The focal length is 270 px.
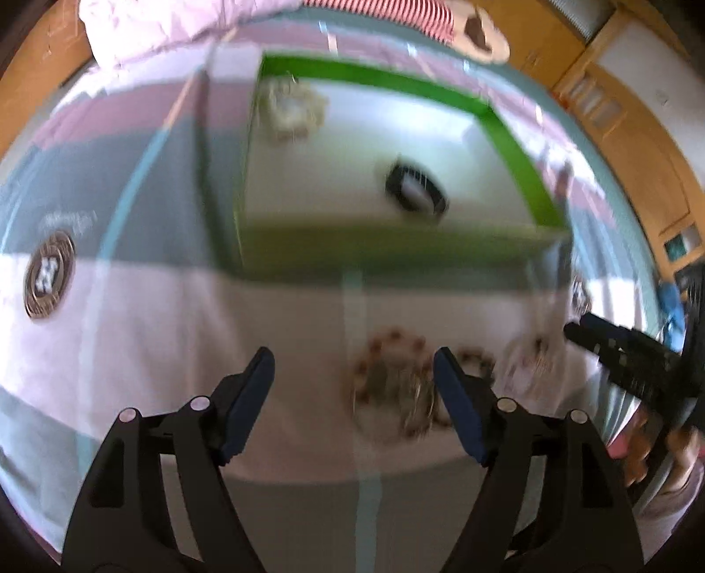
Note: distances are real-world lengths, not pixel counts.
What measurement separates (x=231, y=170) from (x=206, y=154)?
3.5cm

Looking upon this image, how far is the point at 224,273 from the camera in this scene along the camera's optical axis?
0.17 metres

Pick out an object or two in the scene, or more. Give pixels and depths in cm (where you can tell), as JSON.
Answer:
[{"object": "dark band", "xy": [417, 191]}, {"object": "green box", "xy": [506, 132], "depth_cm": 24.8}, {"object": "bedspread", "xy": [154, 353], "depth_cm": 13.7}]

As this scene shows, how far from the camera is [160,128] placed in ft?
0.66

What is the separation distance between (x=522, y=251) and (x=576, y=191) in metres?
0.44

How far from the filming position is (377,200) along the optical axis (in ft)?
0.76

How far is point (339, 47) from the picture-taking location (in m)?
0.36

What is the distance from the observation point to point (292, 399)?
0.15 m

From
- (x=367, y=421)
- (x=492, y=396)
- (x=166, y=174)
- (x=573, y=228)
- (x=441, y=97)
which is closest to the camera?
(x=492, y=396)

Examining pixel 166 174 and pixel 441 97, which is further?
pixel 441 97

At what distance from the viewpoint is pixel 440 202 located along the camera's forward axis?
22.4 cm

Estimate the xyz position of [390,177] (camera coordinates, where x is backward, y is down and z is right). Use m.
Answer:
(-0.226, -0.091, 0.034)

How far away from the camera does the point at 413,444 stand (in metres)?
0.16

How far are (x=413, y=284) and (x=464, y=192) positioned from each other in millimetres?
143

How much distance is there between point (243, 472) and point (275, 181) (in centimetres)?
21.7

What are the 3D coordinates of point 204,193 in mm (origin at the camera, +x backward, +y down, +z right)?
(-186, -70, -118)

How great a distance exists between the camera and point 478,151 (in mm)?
302

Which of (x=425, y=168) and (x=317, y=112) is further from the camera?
(x=425, y=168)
